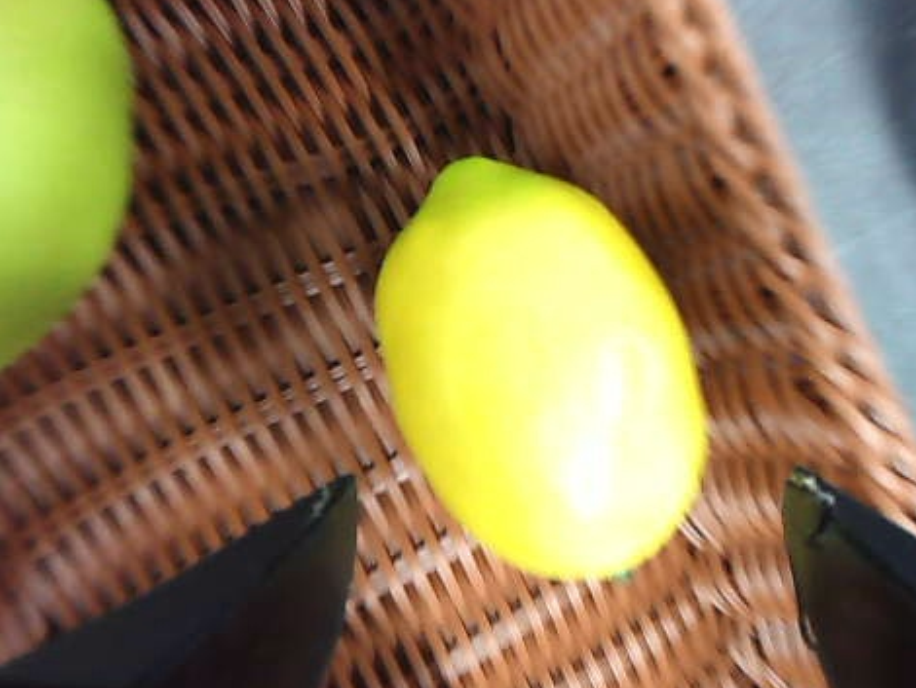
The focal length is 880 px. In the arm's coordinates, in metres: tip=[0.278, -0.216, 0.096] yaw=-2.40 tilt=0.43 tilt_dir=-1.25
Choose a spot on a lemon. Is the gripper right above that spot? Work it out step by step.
Lemon: pixel (542, 371)
Where the gripper would land: (556, 486)
Error right in the image: about -0.002 m
Error up in the image: about 0.020 m
Image right, in the arm's axes = (cos(yaw), sin(yaw)) = (cos(-2.40), sin(-2.40)) = (-0.737, -0.675)
Image up, in the arm's axes = (-sin(yaw), cos(yaw)) = (0.675, -0.737)
Move = error right * image right + error up * image up = -0.002 * (-0.737, -0.675) + 0.020 * (0.675, -0.737) = (0.015, -0.013) m
Goal = tip + move = (0.278, -0.216) + (0.015, -0.013) = (0.293, -0.229) m
Length of the move = sqrt(0.015^2 + (-0.013)^2) = 0.01985 m
Lined up (within 0.02 m)? 0.01985 < 0.02, so yes
